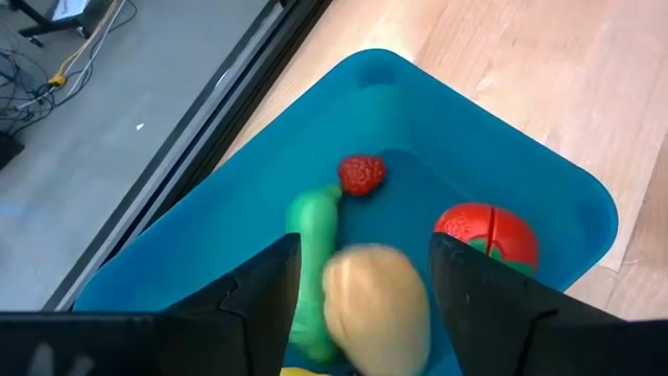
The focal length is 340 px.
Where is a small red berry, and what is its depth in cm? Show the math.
Position in the image: (361, 173)
Endpoints: (339, 175), (384, 175)
Size in pixels = 384 - 339 = 45 px
Actual size ~ 2.5 cm
Depth = focal length * actual size / size in pixels = 340 * 2.5 / 45 = 18.9 cm
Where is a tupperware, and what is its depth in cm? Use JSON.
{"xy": [543, 188], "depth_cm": 11.5}
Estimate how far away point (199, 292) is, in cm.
6.7
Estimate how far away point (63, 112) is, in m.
2.076
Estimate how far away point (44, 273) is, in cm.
152.2
